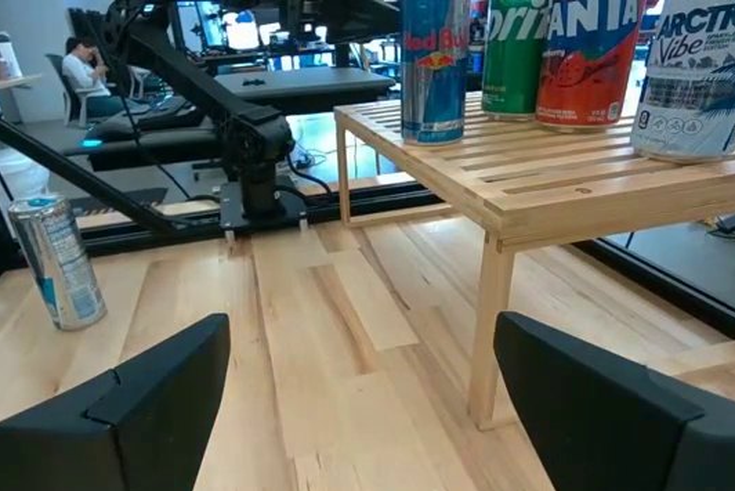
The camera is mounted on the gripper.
Query: To shift a digital zoom from framing the green can seen at (504, 103) to framing the silver can seen at (44, 223), which horizontal direction must the view pan in the image, left or right?
Result: left
Query: Pushing the silver can seen at (44, 223) in a straight line until it touches the green can seen at (504, 103): which way does the silver can seen at (44, 223) travel in the camera's view, right or left?
Result: right
